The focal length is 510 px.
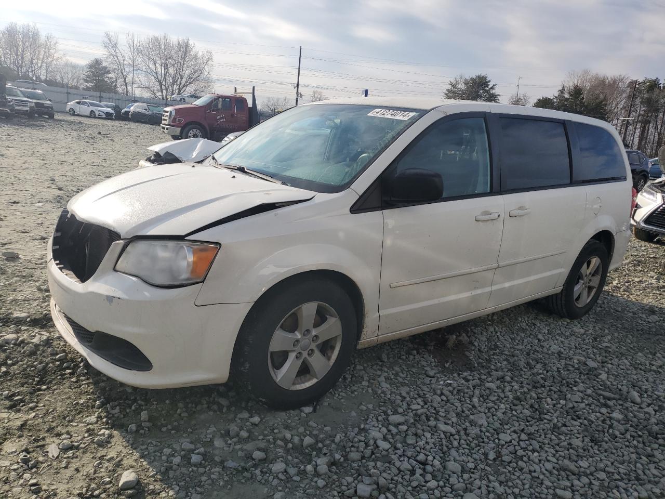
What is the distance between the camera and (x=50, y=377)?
294 cm

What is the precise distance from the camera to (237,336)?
2.58 meters

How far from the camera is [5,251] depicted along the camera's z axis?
4.82 meters

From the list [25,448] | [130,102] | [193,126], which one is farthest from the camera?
[130,102]

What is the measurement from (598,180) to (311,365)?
3.22 m

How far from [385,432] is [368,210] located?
1.24 meters

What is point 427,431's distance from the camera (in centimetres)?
287

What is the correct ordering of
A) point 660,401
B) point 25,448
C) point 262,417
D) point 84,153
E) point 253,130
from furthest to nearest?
1. point 84,153
2. point 253,130
3. point 660,401
4. point 262,417
5. point 25,448

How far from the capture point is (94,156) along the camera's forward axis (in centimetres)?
1361

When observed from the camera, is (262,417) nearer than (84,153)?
Yes

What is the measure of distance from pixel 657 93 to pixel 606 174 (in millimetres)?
51469

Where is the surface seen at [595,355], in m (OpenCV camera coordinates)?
(2.13, 0.85, 4.12)

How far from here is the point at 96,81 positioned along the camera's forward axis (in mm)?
72312

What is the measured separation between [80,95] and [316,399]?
191ft

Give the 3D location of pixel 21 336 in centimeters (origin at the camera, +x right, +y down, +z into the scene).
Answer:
(-202, 56, 330)

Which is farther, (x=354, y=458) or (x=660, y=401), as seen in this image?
(x=660, y=401)

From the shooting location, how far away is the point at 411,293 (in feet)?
10.6

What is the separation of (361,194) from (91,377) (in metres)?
1.89

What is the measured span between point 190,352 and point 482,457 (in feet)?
5.31

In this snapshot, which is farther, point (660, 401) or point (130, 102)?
point (130, 102)

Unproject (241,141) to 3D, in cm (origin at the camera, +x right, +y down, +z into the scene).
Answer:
(-73, -86, 406)

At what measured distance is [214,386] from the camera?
3018 mm

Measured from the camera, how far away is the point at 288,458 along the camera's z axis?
2531mm
